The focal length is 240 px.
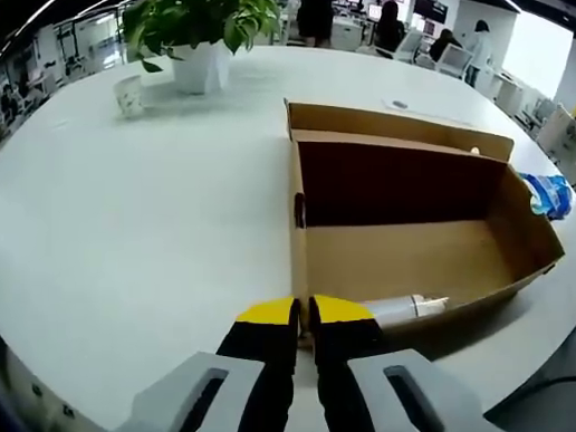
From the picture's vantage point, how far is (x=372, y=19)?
7.227 feet

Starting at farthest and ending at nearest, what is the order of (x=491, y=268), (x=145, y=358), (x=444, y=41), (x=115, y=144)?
1. (x=444, y=41)
2. (x=115, y=144)
3. (x=491, y=268)
4. (x=145, y=358)

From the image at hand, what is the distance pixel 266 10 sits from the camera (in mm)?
381

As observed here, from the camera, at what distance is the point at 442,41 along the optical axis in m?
1.87

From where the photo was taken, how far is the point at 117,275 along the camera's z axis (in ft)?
0.66

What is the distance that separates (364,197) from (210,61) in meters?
0.43

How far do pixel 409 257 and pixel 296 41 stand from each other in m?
3.09

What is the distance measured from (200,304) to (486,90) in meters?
4.77

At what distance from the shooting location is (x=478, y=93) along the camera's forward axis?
74.8cm

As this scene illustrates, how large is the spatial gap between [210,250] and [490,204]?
0.37 metres

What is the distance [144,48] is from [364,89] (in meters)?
0.55

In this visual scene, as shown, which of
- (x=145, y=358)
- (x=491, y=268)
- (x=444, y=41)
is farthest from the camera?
(x=444, y=41)

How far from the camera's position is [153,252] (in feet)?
0.73

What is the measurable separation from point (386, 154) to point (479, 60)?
373.1cm

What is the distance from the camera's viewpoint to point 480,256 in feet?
0.73

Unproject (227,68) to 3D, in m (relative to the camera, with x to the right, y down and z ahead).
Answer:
(-0.157, -0.355, 0.483)

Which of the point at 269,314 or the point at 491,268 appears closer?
the point at 269,314

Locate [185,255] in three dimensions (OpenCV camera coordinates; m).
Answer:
(-0.105, 0.042, 0.225)

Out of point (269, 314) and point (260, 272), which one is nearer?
point (269, 314)

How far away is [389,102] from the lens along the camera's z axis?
48.7 cm

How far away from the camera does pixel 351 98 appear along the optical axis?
18.71 inches

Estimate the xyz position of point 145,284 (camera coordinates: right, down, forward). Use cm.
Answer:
(-14.4, 7.1, 20.0)

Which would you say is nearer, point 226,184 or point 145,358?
point 145,358
